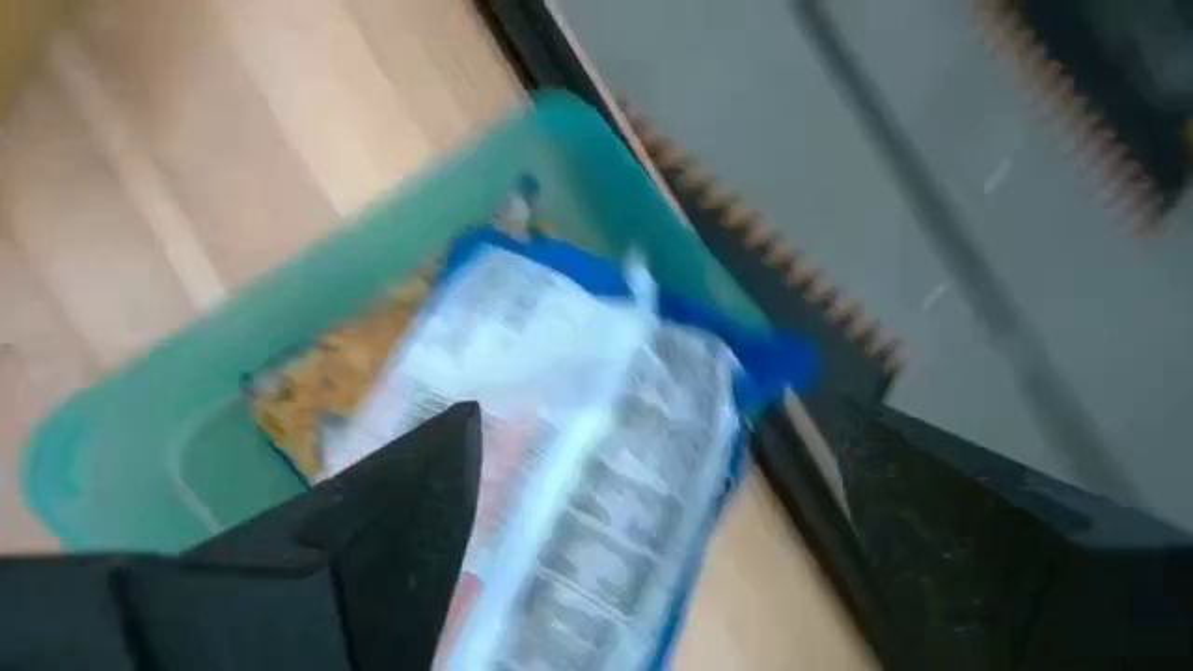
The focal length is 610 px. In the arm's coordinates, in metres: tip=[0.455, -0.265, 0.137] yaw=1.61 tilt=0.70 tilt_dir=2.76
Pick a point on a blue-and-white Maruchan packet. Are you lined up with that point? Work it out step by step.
Blue-and-white Maruchan packet: at (558, 429)
Where the gripper would land if lowered vertically: (567, 459)
Error right in the picture ≈ -0.003 m
Error up in the picture ≈ 0.008 m
Picture right, in the arm's axes = (cos(yaw), sin(yaw)) = (cos(1.61), sin(1.61)) = (-0.039, 0.999)
Picture up, in the arm's axes = (-sin(yaw), cos(yaw)) = (-0.999, -0.039)
Move = error right * picture right + error up * picture up = -0.003 * (-0.039, 0.999) + 0.008 * (-0.999, -0.039) = (-0.008, -0.003) m
Goal = tip + move = (0.455, -0.265) + (-0.008, -0.003) = (0.447, -0.268) m
Length of the move = sqrt((-0.008)^2 + (-0.003)^2) = 0.009 m
Lined up (within 0.02 m)? 0.009 < 0.02, so yes
